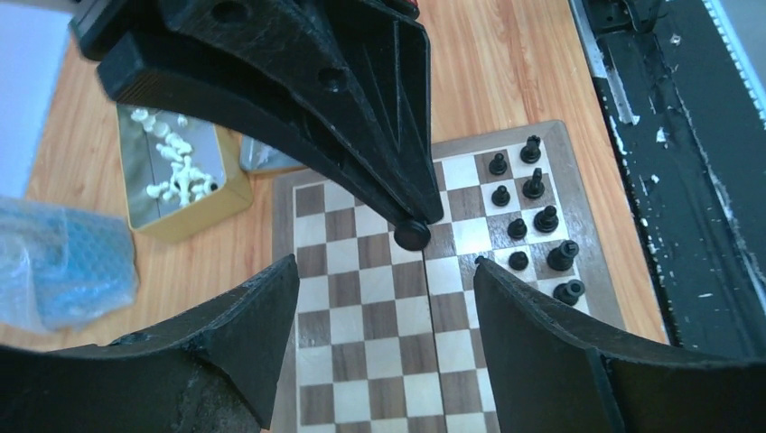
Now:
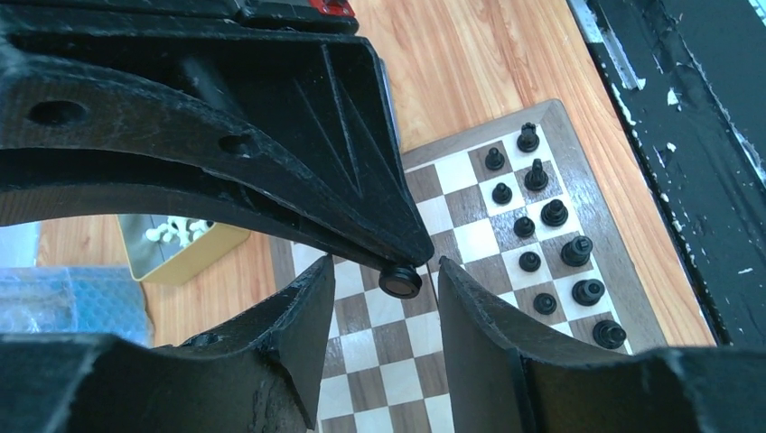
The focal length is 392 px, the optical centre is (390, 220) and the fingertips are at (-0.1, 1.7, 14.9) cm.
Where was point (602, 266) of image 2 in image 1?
[582, 273]
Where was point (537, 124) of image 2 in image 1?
[540, 139]
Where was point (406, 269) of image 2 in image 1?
[421, 224]
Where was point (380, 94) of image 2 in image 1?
[426, 74]
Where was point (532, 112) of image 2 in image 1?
[537, 128]
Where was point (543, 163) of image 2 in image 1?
[542, 174]
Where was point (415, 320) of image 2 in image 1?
[404, 302]
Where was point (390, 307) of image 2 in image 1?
[382, 287]
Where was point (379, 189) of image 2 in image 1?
[411, 152]
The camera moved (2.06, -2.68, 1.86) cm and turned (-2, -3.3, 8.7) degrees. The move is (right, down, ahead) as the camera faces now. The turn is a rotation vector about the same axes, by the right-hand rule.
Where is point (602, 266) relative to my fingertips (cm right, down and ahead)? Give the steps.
Match in image 1: (582, 273)
Lens distortion: small
Corrected for the turn = (582, 273) rotated by (2, 3.3, -8.7) degrees = (615, 228)
Shift in y = 228 - 266 = -38 px
Pixels from centre = 228 - 220 = 8 px
Depth = (focal length × move down - pixels from centre × move ahead) / shift = (392 × (-2.68) - 8 × 1.86) / (-38) = (-1050.56 - 14.88) / (-38) = -1065.44 / (-38) = 28.0 cm
Right of the camera = (x - centre x) × depth / focal length = (602 - 390) × 28.0 / 392 = 15.1 cm
Down from the camera = (y - centre y) × depth / focal length = (266 - 220) × 28.0 / 392 = 3.3 cm
From the fingertips = (right, down, depth) - fingertips = (15.1, 3.3, 28.0) - (-0.1, 1.7, 14.9) = (15.2, 1.6, 13.1) cm
If I closed now, would that point be between the fingertips? no
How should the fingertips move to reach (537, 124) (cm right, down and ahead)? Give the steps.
Match in image 1: (540, 139)
Lens distortion: small
Corrected for the turn = (540, 139) rotated by (2, 3.3, -8.7) degrees = (552, 98)
Shift in y = 98 - 124 = -26 px
Pixels from centre = 98 - 220 = -122 px
Depth = (focal length × move down - pixels from centre × move ahead) / shift = (392 × (-2.68) - (-122) × 1.86) / (-26) = (-1050.56 - (-226.92)) / (-26) = -823.64 / (-26) = 31.7 cm
Right of the camera = (x - centre x) × depth / focal length = (537 - 390) × 31.7 / 392 = 11.9 cm
Down from the camera = (y - centre y) × depth / focal length = (124 - 220) × 31.7 / 392 = -7.8 cm
From the fingertips = (right, down, depth) - fingertips = (11.9, -7.8, 31.7) - (-0.1, 1.7, 14.9) = (12.0, -9.5, 16.8) cm
If I closed now, would that point be between the fingertips? no
